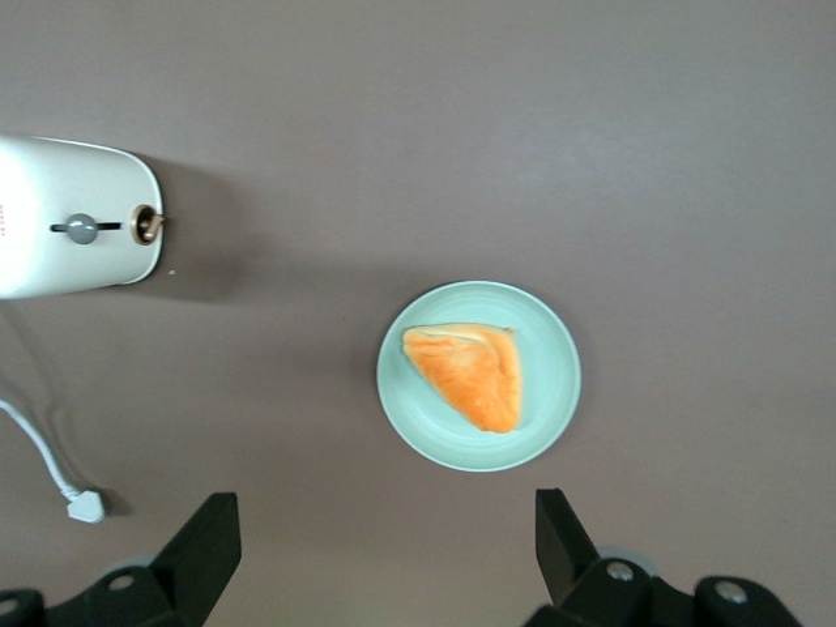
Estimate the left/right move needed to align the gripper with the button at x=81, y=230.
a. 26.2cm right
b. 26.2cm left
b
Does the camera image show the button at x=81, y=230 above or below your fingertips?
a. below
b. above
b
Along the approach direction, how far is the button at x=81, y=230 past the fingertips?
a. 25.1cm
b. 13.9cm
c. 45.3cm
a
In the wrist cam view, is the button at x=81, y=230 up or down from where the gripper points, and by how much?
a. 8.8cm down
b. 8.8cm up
b
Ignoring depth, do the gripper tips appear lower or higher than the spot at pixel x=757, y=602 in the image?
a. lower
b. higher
b
